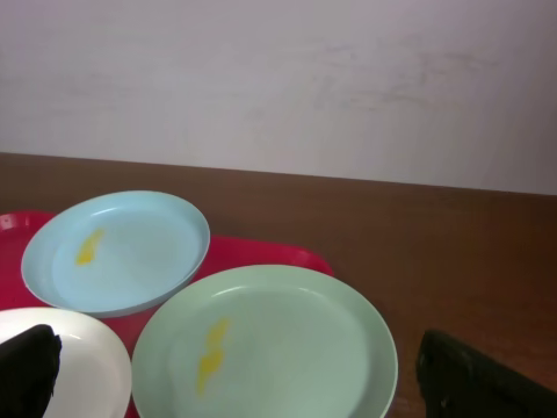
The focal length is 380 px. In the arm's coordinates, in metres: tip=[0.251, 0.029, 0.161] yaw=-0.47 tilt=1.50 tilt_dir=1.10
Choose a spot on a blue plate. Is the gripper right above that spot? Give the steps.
Blue plate: pixel (114, 256)
Where the gripper would land: below the image
Offset right in the image ≈ -0.131 m
Offset up in the image ≈ 0.260 m
Image right, in the arm's axes = (cos(yaw), sin(yaw)) = (cos(-0.47), sin(-0.47)) = (0.892, -0.453)
Image up, in the arm's axes = (-sin(yaw), cos(yaw)) = (0.453, 0.892)
Move = offset right × image right + offset up × image up = -0.131 × (0.892, -0.453) + 0.260 × (0.453, 0.892) = (0.001, 0.291) m
Target = tip + move = (0.251, 0.029) + (0.001, 0.291) = (0.252, 0.320) m
Length of the move = √(0.001² + 0.291²) = 0.291 m
Lined up (within 0.02 m)? 0.291 ≥ 0.02, so no
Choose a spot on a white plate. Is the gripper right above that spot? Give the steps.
White plate: pixel (93, 381)
Where the gripper would land: below the image
Offset right in the image ≈ -0.104 m
Offset up in the image ≈ 0.112 m
Image right, in the arm's axes = (cos(yaw), sin(yaw)) = (cos(-0.47), sin(-0.47)) = (0.892, -0.453)
Image up, in the arm's axes = (-sin(yaw), cos(yaw)) = (0.453, 0.892)
Move = offset right × image right + offset up × image up = -0.104 × (0.892, -0.453) + 0.112 × (0.453, 0.892) = (-0.042, 0.147) m
Target = tip + move = (0.251, 0.029) + (-0.042, 0.147) = (0.209, 0.176) m
Length of the move = √((-0.042)² + 0.147²) = 0.153 m
Lined up (within 0.02 m)? 0.153 ≥ 0.02, so no
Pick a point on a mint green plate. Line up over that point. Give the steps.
Mint green plate: pixel (266, 344)
Where the gripper would land: below the image
Offset right in the image ≈ 0.023 m
Offset up in the image ≈ 0.144 m
Image right, in the arm's axes = (cos(yaw), sin(yaw)) = (cos(-0.47), sin(-0.47)) = (0.892, -0.453)
Image up, in the arm's axes = (-sin(yaw), cos(yaw)) = (0.453, 0.892)
Move = offset right × image right + offset up × image up = 0.023 × (0.892, -0.453) + 0.144 × (0.453, 0.892) = (0.086, 0.118) m
Target = tip + move = (0.251, 0.029) + (0.086, 0.118) = (0.337, 0.147) m
Length of the move = √(0.086² + 0.118²) = 0.146 m
Lined up before the move (within 0.02 m)? 0.146 ≥ 0.02, so no
